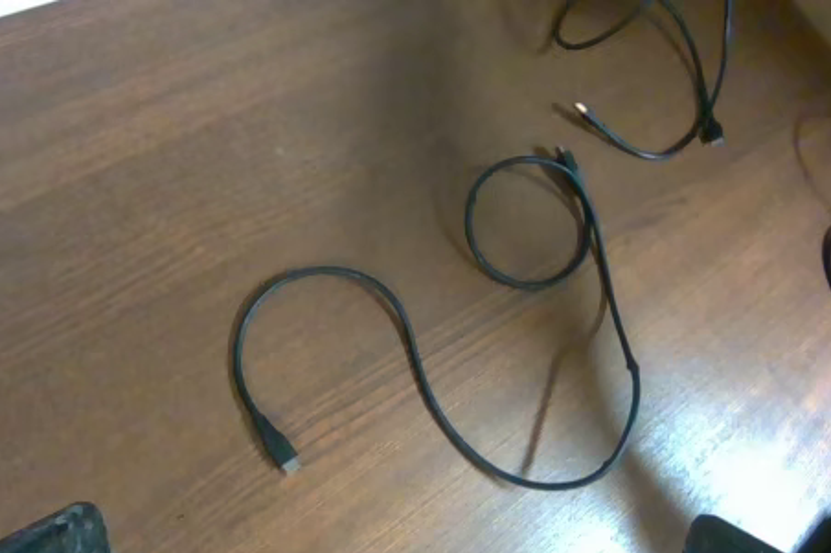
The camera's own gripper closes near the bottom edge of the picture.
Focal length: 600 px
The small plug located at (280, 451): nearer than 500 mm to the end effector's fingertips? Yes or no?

Yes.

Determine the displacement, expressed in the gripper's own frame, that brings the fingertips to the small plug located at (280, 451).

Left by 87 mm, then down by 186 mm, then forward by 266 mm.

